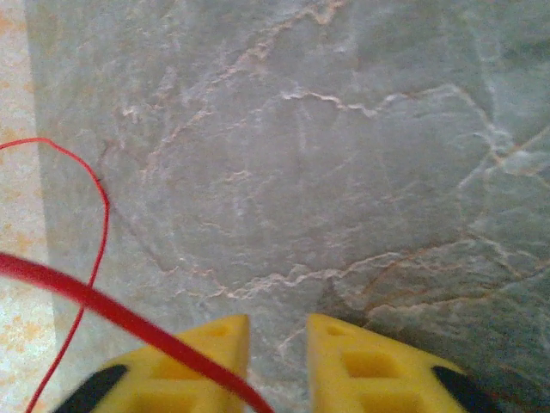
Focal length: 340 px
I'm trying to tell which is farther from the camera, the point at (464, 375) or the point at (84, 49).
The point at (84, 49)
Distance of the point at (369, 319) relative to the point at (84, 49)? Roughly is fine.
Roughly 25 centimeters
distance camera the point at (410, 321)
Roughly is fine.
Roughly 7 centimeters
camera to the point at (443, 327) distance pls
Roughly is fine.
Roughly 7 centimeters
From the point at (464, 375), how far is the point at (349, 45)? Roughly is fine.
Roughly 7 centimeters
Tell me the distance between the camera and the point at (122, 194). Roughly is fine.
Roughly 20 centimeters
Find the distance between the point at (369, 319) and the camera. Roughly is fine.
Roughly 8 centimeters
